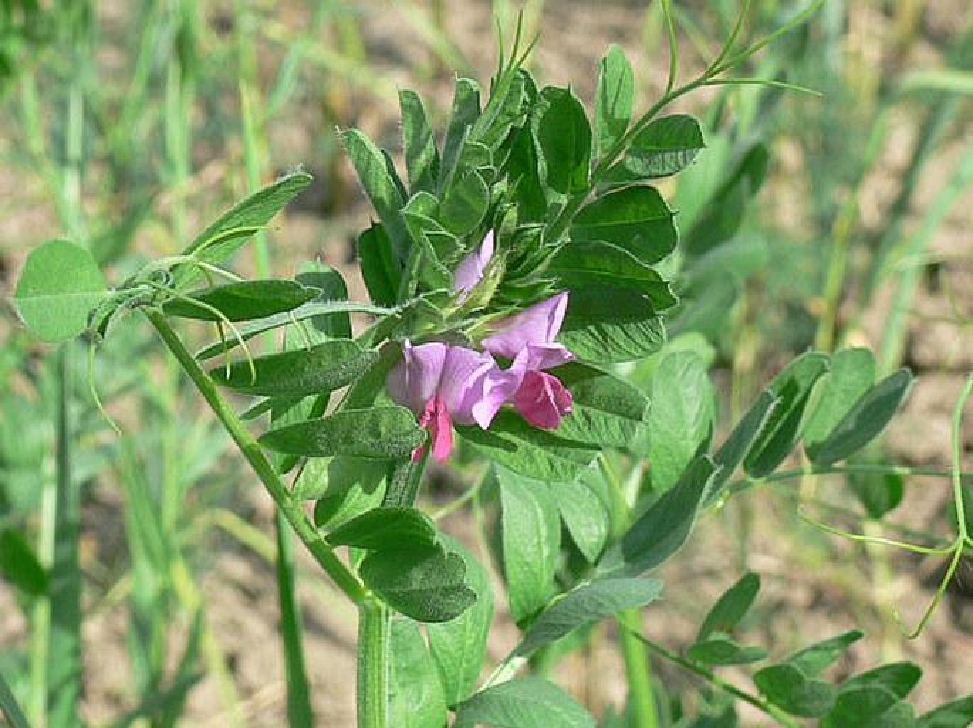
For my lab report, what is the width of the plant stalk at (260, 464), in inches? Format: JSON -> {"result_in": 0.1}
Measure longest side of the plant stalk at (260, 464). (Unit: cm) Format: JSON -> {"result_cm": 5.8}
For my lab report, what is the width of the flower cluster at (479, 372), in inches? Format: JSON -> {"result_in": 1.2}
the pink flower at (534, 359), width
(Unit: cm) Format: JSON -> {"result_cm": 1.4}
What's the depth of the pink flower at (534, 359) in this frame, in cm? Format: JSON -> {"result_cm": 36.0}
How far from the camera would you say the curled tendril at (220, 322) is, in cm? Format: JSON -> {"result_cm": 36.5}
